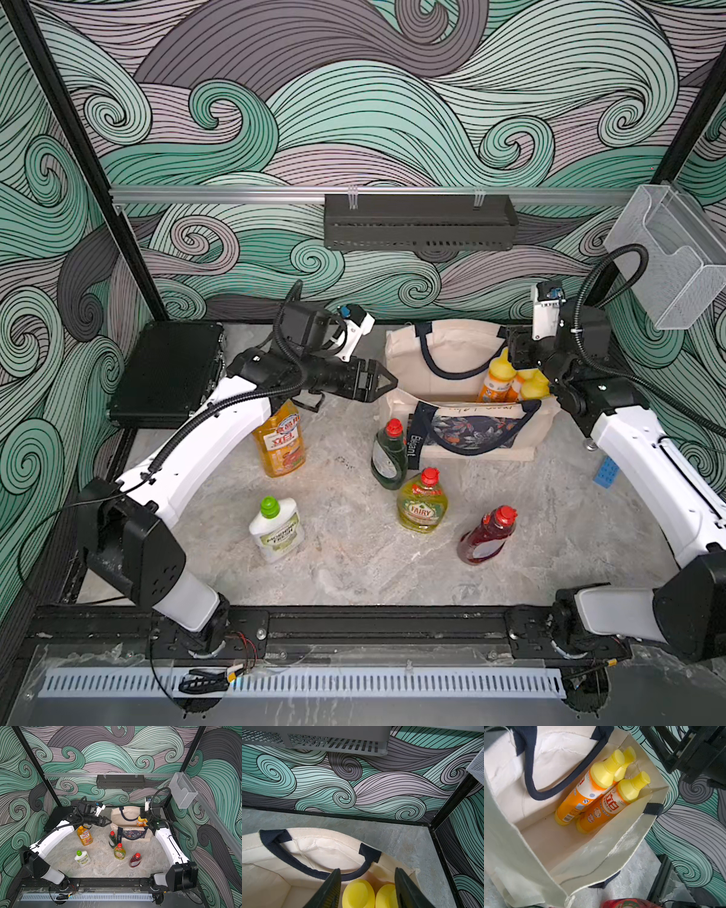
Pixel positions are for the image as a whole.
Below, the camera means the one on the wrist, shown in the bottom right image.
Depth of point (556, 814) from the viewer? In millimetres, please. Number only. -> 410
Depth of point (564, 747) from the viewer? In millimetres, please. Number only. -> 265
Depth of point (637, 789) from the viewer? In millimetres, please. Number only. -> 352
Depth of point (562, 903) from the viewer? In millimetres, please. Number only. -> 119
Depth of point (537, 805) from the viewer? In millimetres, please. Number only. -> 316
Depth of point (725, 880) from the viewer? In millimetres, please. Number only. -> 701
